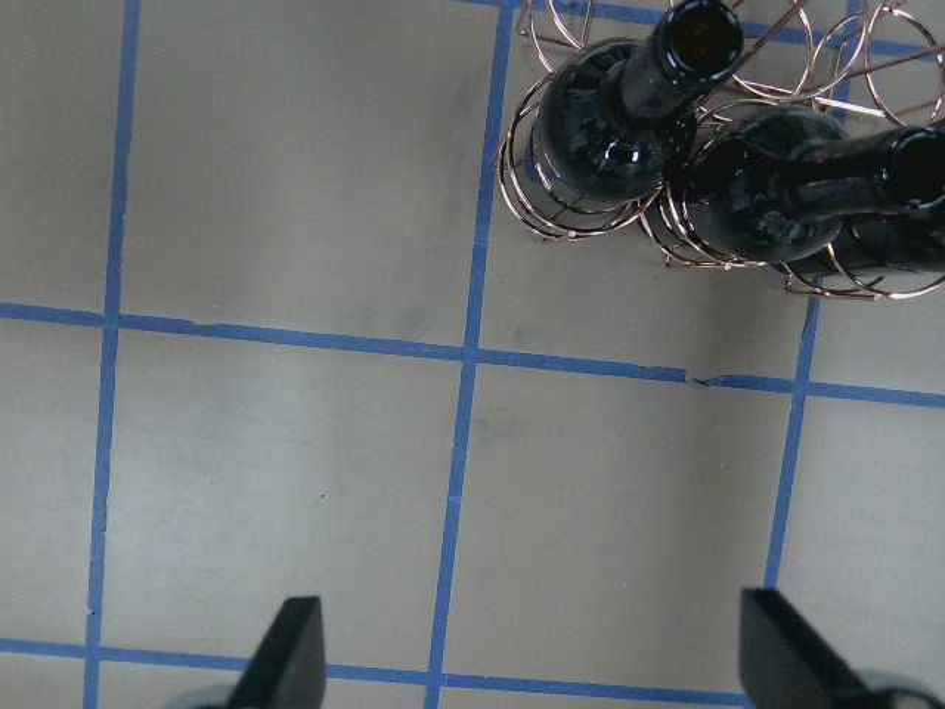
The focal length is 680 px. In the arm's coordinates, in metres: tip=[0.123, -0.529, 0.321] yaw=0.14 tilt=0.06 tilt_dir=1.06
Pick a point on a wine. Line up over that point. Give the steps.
Wine: pixel (614, 124)
Where the gripper would land: (477, 418)
Offset right in the image ≈ 0.051 m
Offset up in the image ≈ 0.145 m
Image right, in the arm's axes = (cos(yaw), sin(yaw)) = (cos(0.14), sin(0.14)) = (0.990, 0.140)
Image up, in the arm's axes = (-sin(yaw), cos(yaw)) = (-0.140, 0.990)
Move = offset right × image right + offset up × image up = 0.051 × (0.990, 0.140) + 0.145 × (-0.140, 0.990) = (0.030, 0.151) m
Goal = tip + move = (0.123, -0.529) + (0.030, 0.151) = (0.153, -0.378) m
Distance to move = √(0.030² + 0.151²) = 0.154 m
Lined up before moving (within 0.02 m)? 0.154 ≥ 0.02, so no
